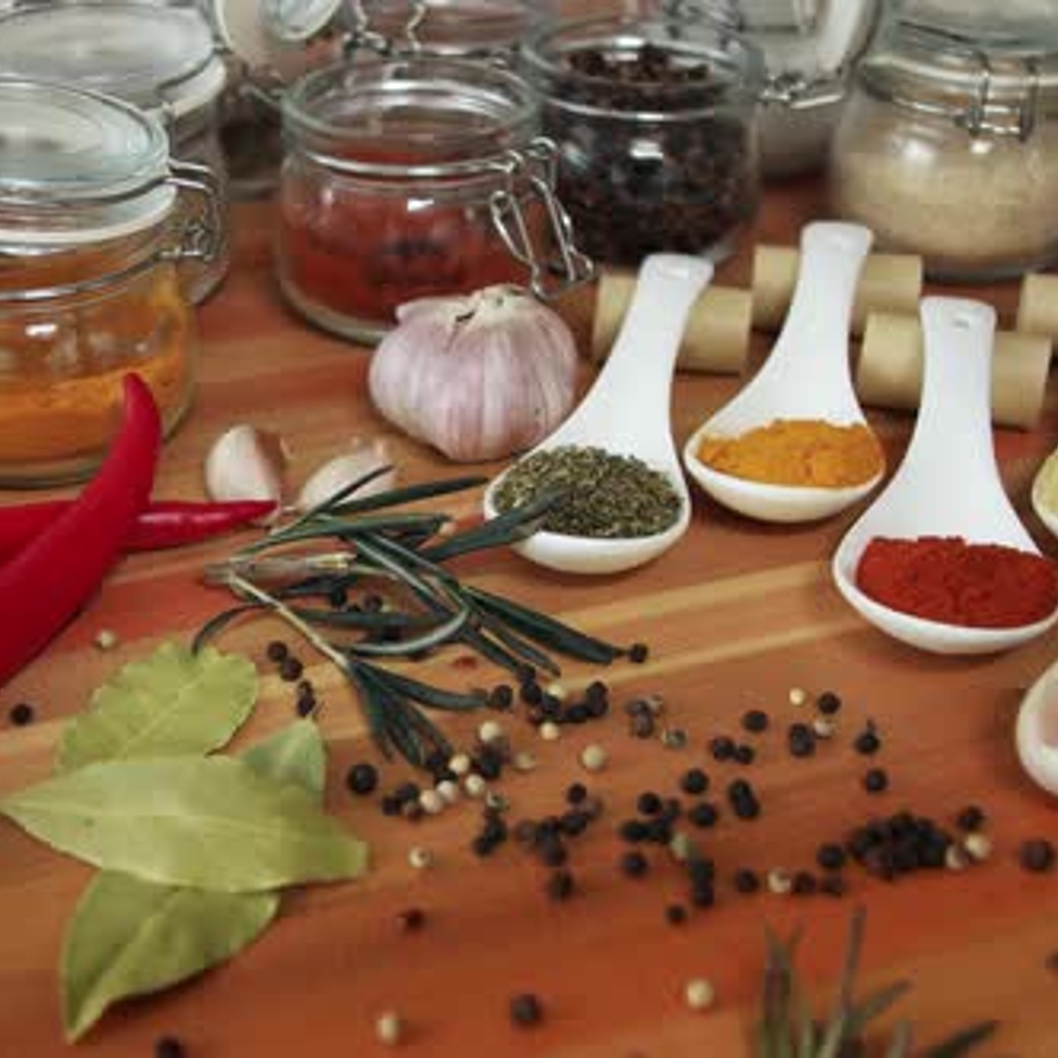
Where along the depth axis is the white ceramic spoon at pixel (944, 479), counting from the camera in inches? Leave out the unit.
21.3
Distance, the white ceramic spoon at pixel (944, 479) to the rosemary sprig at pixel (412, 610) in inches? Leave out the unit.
4.4
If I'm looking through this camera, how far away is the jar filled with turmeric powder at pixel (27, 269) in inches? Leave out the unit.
20.8
